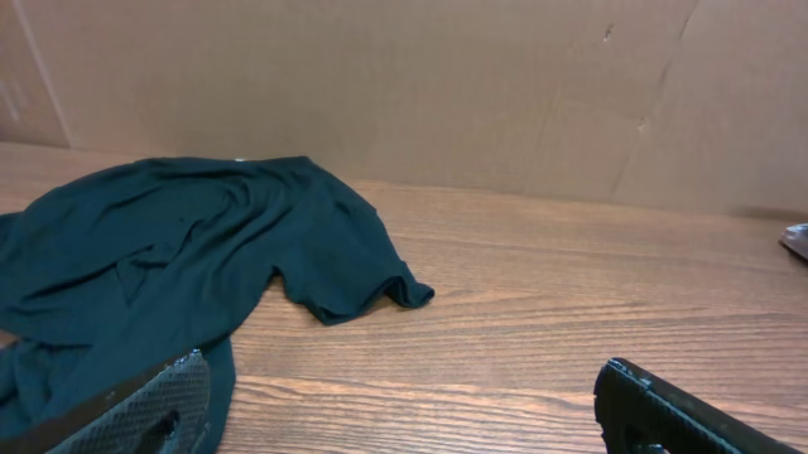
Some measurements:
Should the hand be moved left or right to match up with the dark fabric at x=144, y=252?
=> left
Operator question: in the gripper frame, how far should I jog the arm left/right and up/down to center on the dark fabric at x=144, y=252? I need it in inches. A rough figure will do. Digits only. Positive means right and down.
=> [-9, 4]
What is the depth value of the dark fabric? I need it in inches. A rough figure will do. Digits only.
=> 15
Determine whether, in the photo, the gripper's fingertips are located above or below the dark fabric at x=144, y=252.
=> below
